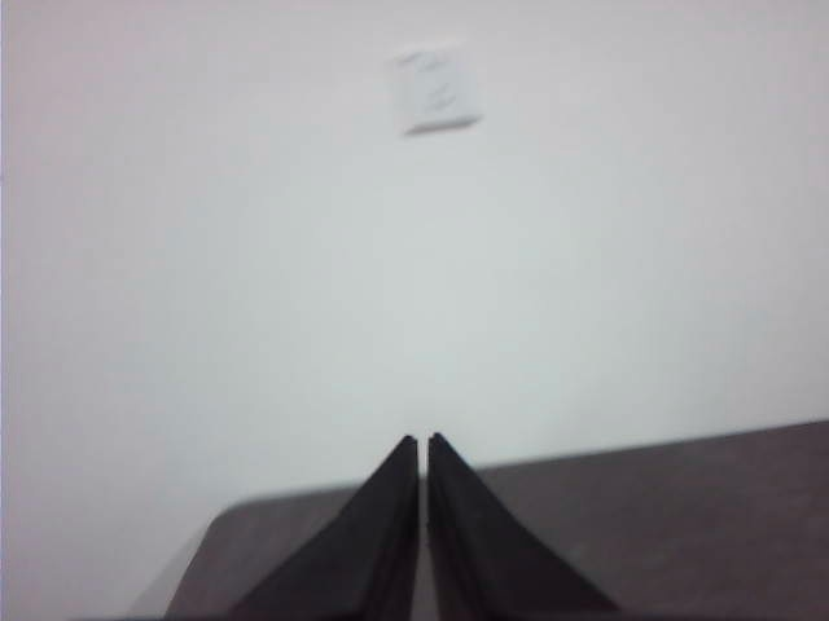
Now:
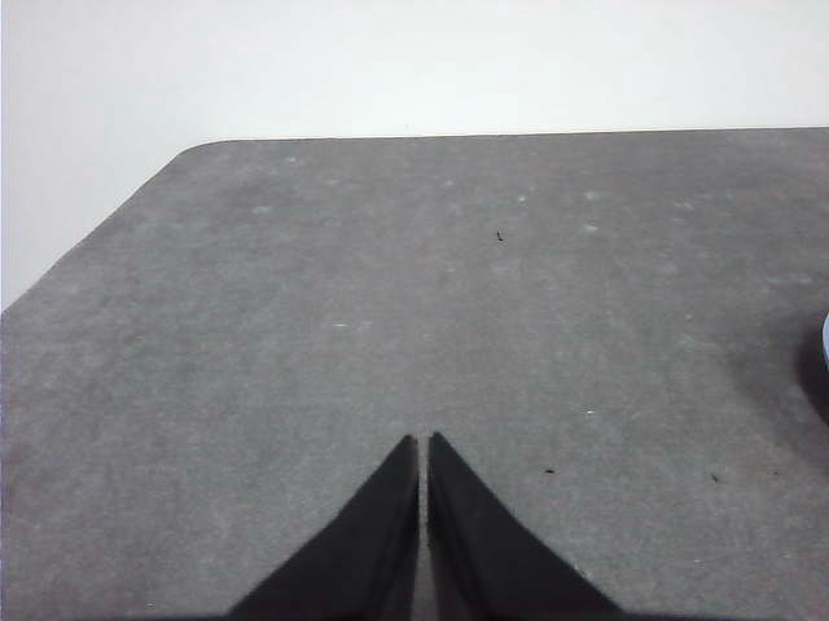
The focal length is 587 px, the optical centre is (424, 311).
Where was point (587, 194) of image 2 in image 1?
hidden
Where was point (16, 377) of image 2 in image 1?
out of view
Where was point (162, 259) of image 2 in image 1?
out of view
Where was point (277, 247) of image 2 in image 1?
out of view
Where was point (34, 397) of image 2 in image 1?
out of view
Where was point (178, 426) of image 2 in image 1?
out of view
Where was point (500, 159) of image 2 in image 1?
hidden
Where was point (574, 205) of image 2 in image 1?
hidden
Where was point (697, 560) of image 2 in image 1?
out of view
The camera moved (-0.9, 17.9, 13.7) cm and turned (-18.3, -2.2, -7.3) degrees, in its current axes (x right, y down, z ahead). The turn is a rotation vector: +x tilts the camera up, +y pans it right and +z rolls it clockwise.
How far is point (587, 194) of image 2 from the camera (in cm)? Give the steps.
Same point in image 1: hidden, so can't triangulate
Depth ≈ 54.3 cm
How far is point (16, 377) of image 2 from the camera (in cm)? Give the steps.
Same point in image 1: out of view, so can't triangulate
Depth ≈ 33.4 cm
